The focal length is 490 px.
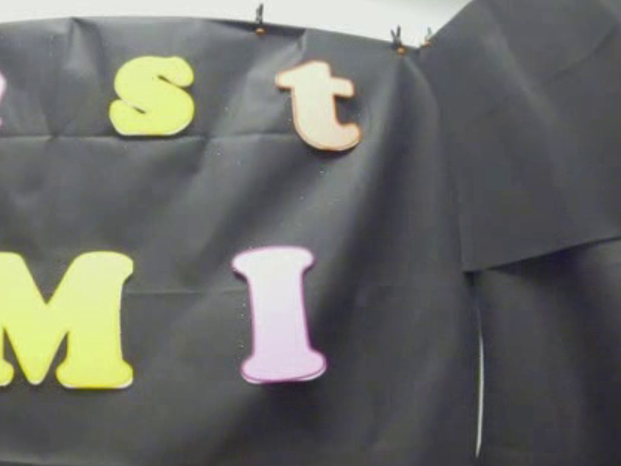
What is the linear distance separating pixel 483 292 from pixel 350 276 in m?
0.335

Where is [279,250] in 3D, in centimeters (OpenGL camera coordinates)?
(-6.3, -4.1, -98.1)

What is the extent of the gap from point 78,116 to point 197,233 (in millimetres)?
402

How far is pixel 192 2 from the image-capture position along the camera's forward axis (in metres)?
1.203

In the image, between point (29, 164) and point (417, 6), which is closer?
point (29, 164)

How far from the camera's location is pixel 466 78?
112.8 cm

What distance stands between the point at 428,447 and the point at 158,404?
1.982 feet

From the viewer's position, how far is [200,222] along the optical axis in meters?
0.953

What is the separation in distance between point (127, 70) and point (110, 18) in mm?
204

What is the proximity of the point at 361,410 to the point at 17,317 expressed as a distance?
0.732 metres

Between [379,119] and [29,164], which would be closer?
[29,164]

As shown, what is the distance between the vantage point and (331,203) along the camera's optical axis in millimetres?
1055

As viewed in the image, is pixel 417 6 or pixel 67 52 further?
pixel 417 6

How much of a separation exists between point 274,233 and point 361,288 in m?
0.227

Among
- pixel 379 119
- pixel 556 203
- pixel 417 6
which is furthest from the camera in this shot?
pixel 417 6

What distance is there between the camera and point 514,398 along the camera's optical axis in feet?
3.010

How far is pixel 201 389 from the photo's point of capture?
0.841 meters

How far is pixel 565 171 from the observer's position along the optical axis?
84.6 centimetres

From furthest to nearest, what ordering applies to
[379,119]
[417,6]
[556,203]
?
[417,6] → [379,119] → [556,203]

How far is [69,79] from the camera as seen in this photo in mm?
953

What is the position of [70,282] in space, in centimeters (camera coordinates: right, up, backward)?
(-45.8, -10.0, -83.3)

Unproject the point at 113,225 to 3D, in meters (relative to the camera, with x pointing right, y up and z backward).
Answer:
(-0.388, 0.024, -0.900)

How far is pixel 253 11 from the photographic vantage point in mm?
1247
